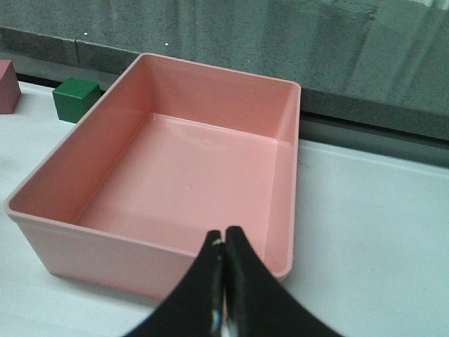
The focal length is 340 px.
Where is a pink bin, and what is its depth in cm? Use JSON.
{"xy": [184, 151], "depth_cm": 51.0}
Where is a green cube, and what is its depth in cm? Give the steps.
Location: (77, 94)
Edge pixels: (57, 113), (90, 80)
Size in the image = sqrt((90 - 57)^2 + (113 - 80)^2) = 47 px
True size ≈ 6.9 cm
Distance = focal length * true size / size in the image = 340 * 6.9 / 47 = 49.9 cm
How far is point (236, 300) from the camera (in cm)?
7.8
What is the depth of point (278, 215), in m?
0.37
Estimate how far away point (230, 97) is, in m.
0.53
